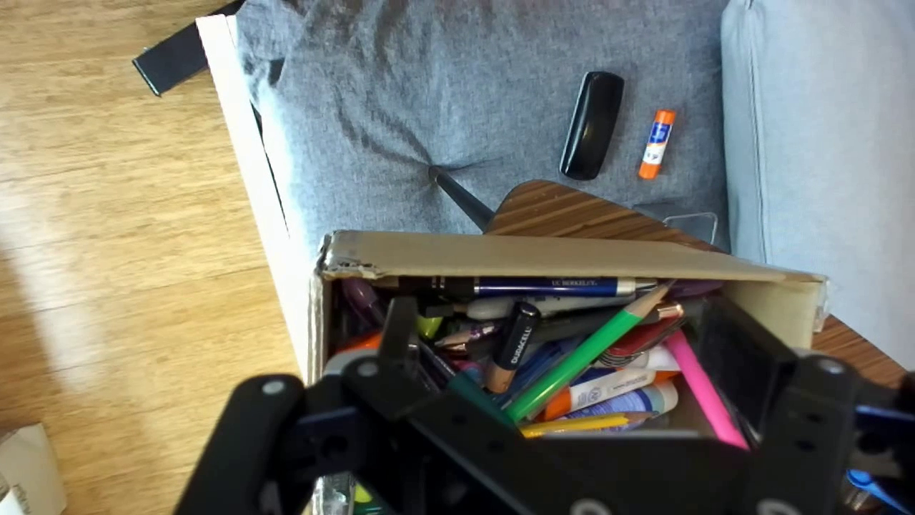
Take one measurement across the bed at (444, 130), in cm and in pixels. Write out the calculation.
Actual size ≈ 71.0 cm
Edge pixels: (264, 130), (721, 130)
Size in pixels = 721 - 264 = 457 px
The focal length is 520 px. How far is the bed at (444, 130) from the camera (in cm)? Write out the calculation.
Distance from the camera = focal length * actual size / size in pixels = 520 * 71.0 / 457 = 80.8 cm
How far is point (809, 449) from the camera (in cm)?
8.4
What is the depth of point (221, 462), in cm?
8.7
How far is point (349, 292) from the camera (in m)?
0.253
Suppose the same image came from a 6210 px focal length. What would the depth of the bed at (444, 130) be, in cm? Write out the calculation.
Distance from the camera = focal length * actual size / size in pixels = 6210 * 71.0 / 457 = 964.8 cm
